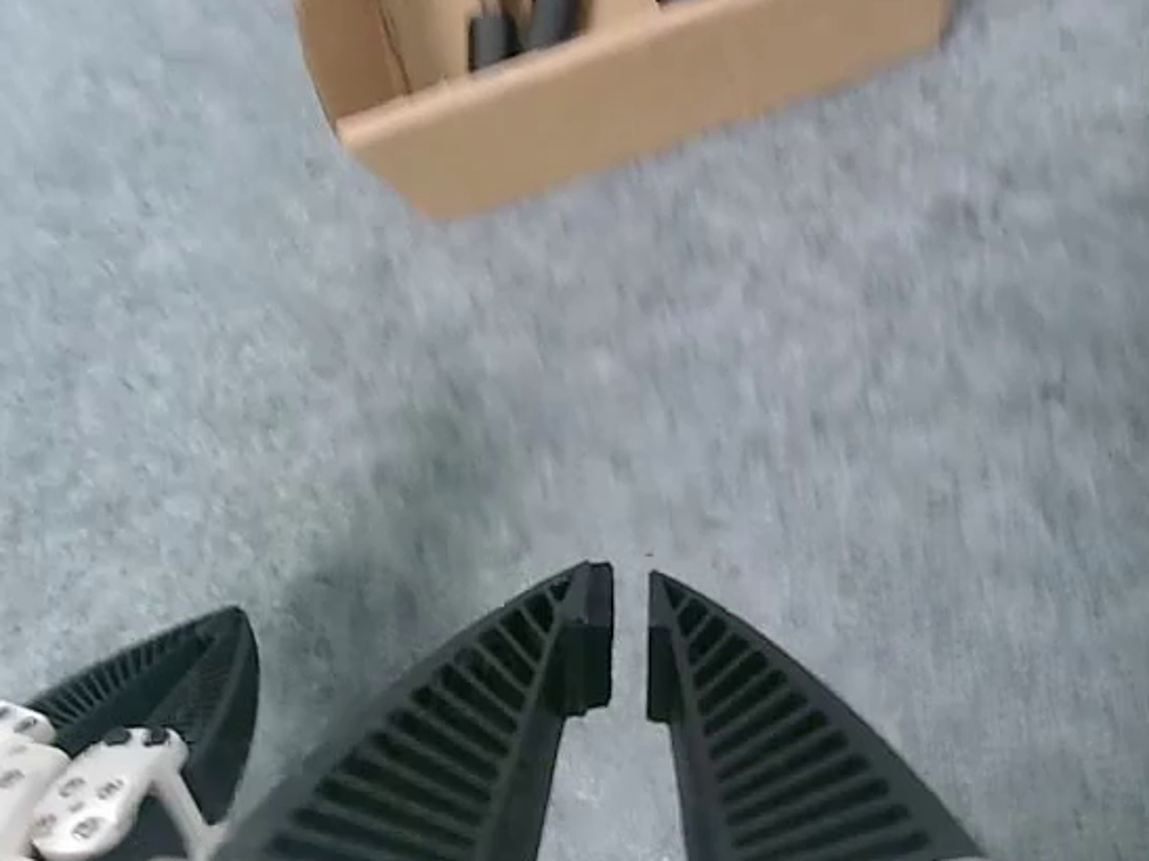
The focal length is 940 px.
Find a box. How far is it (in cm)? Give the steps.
Position in the image: (631, 93)
Edge pixels: (311, 76), (866, 76)
Span in pixels = 866 - 311 = 555 px
True span ≈ 17.7 cm
Distance from the camera = focal length × true span / span in pixels = 940 × 17.7 / 555 = 30.0 cm
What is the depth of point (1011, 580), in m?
0.289
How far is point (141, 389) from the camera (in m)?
0.357
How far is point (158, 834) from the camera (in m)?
0.236
